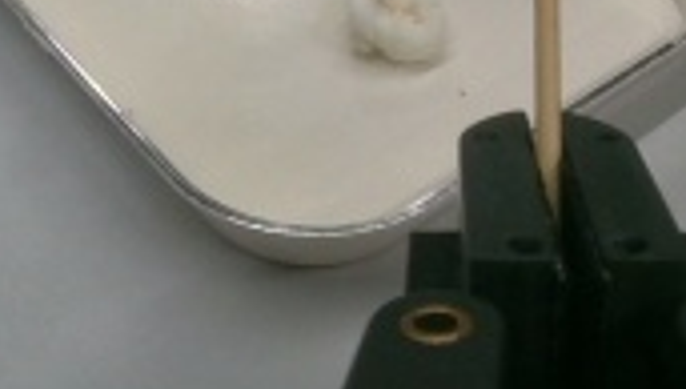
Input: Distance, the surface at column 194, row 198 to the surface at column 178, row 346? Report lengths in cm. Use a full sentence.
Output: The real-world distance between the surface at column 194, row 198 and the surface at column 178, row 346 is approximately 2.5 cm.
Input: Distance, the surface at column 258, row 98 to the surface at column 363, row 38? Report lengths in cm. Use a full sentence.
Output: The real-world distance between the surface at column 258, row 98 and the surface at column 363, row 38 is approximately 2.6 cm.
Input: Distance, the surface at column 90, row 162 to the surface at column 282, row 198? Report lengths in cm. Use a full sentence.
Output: The real-world distance between the surface at column 90, row 162 and the surface at column 282, row 198 is approximately 3.8 cm.
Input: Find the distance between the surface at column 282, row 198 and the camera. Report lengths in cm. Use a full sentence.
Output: The surface at column 282, row 198 is at a depth of 16.8 cm.
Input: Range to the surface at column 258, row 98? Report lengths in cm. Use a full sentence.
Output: Along the camera's viewing axis, the surface at column 258, row 98 is 18.4 cm out.
